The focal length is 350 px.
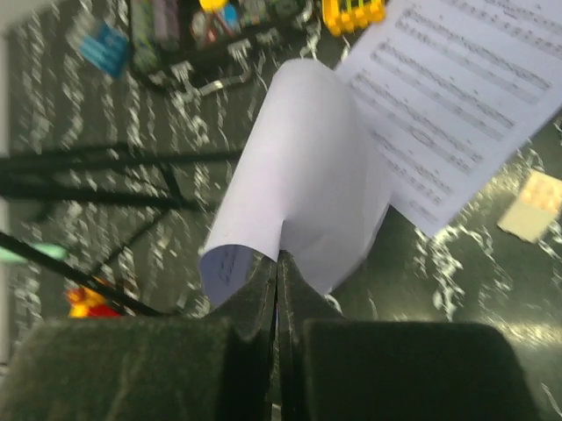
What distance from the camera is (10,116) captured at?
73.7 cm

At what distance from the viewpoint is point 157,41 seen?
49.2 cm

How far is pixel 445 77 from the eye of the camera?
35.6 centimetres

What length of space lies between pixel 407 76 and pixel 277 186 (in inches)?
11.41

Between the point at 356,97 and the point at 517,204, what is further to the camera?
the point at 356,97

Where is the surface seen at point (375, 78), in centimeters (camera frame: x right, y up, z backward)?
(10.7, 15.4, -38.9)

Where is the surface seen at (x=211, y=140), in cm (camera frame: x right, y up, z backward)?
(-10.0, 10.5, -49.2)

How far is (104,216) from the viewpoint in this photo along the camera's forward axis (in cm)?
58.8

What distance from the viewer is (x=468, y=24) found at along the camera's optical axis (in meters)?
0.347

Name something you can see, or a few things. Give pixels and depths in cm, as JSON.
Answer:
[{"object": "curled page", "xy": [299, 175], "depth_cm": 16.7}, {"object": "flat page", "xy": [474, 88], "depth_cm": 34.4}]

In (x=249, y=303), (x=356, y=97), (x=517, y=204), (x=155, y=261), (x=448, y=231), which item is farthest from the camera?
(x=155, y=261)

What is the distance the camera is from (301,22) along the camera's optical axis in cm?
39.8

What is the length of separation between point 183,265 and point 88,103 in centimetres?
36.4

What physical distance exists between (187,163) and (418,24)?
0.345 metres

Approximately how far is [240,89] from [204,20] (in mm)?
113

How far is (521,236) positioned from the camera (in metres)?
0.311

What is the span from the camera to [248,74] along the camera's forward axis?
0.453 meters

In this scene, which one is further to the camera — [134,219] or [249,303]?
[134,219]
